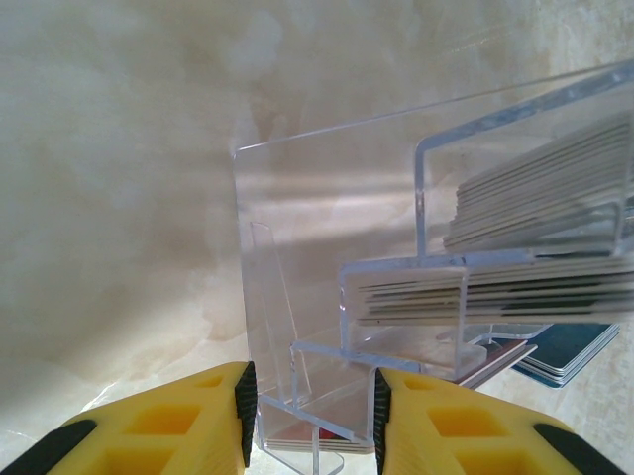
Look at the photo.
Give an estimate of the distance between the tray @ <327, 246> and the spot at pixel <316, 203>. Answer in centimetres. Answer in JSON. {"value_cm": 1.7}
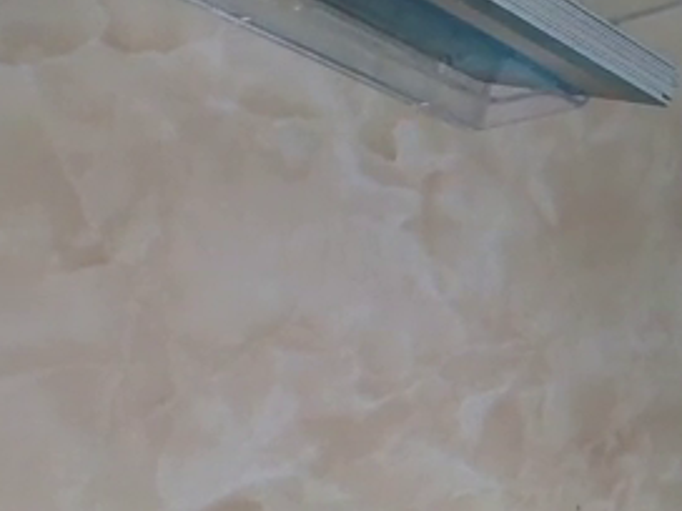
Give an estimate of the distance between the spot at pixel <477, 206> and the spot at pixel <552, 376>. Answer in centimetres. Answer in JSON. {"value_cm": 6.3}
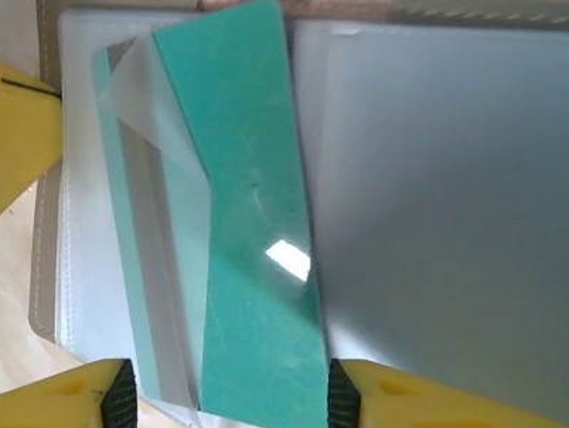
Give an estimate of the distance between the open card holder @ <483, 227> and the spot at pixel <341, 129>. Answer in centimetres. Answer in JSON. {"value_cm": 2.9}
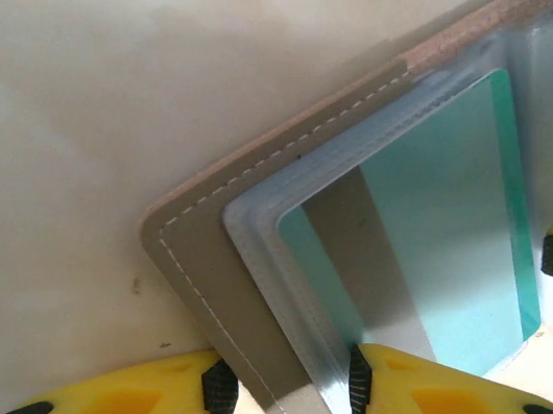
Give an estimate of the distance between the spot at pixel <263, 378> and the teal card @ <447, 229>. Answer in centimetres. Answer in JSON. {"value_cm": 5.1}
